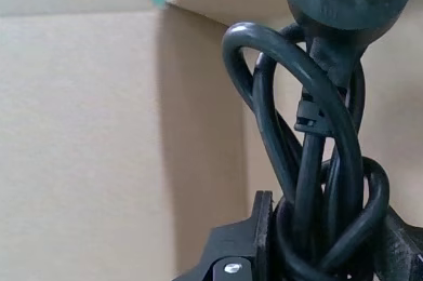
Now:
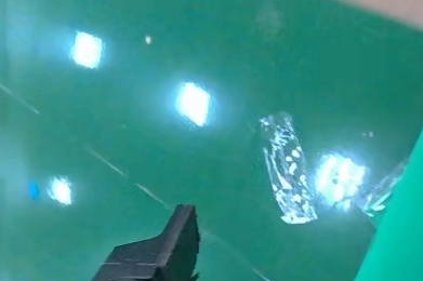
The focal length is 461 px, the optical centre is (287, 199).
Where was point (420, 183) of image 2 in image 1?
out of view
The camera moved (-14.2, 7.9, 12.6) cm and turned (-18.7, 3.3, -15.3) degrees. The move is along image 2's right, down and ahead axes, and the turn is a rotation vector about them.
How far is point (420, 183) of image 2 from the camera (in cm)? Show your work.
In image 1: out of view, so can't triangulate
Depth by eye ≈ 24.9 cm
